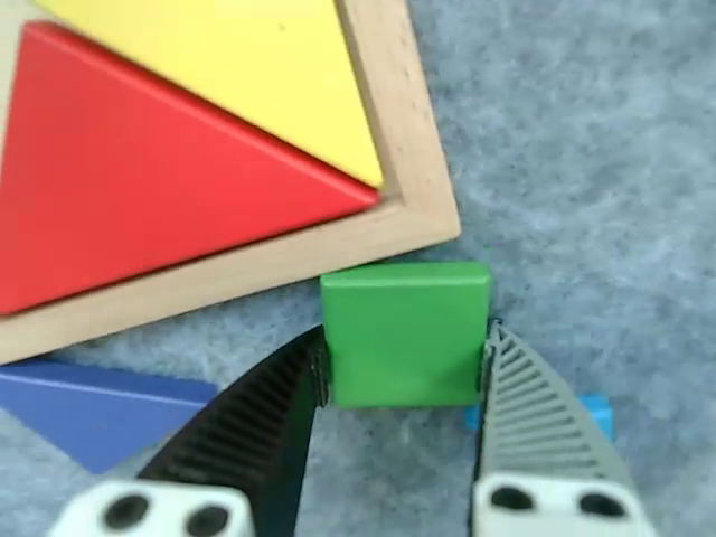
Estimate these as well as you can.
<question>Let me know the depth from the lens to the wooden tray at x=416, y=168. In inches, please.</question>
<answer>It's 4.2 in away.</answer>
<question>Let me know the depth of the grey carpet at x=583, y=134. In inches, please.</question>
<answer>It's 4.3 in away.</answer>
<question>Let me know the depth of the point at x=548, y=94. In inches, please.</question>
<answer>It's 4.2 in away.</answer>
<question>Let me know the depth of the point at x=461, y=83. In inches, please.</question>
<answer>It's 4.2 in away.</answer>
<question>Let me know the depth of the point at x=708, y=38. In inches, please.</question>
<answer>It's 3.9 in away.</answer>
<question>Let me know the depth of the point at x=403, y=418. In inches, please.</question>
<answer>It's 5.7 in away.</answer>
